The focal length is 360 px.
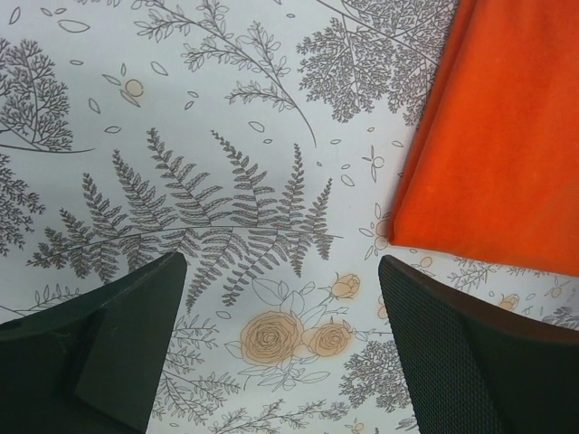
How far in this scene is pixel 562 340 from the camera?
6.1 centimetres

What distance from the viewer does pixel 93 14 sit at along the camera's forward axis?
0.147 meters

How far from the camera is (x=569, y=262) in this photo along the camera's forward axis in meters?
0.250

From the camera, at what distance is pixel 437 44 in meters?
0.188

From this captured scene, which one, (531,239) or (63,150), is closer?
(63,150)

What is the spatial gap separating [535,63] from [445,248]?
11.2 centimetres

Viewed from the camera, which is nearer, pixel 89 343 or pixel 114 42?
pixel 89 343

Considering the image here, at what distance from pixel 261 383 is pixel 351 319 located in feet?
0.237

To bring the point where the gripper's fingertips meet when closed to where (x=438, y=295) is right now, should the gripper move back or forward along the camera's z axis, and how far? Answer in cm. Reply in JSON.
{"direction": "back", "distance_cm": 5.2}

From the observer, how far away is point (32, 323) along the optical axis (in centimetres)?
7.6

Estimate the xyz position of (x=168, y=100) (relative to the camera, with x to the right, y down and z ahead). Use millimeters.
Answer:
(-53, -56, 164)

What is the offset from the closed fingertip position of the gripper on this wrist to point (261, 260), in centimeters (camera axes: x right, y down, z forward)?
(-1.0, 0.5, 5.3)

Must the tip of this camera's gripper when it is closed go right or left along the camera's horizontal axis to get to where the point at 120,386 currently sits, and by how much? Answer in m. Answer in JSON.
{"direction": "left", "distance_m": 0.042}

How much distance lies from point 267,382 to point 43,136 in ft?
0.618

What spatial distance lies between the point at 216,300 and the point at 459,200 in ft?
0.494

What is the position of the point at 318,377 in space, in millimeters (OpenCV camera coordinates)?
(25, 108, 242)

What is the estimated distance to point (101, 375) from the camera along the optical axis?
85 mm

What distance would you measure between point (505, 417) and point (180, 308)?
0.545 feet

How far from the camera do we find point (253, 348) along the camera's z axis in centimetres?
22.1

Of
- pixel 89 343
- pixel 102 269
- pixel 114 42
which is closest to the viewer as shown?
pixel 89 343

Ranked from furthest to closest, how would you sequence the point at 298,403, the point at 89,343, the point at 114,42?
the point at 298,403 → the point at 114,42 → the point at 89,343

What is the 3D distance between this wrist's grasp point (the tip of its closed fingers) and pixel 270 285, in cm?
6.3

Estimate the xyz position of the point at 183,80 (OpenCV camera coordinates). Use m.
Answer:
(-0.046, -0.065, 0.163)

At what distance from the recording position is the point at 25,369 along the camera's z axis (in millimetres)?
60

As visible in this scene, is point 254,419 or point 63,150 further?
point 254,419

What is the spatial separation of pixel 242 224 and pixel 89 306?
0.357 ft

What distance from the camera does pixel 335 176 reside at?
0.648ft
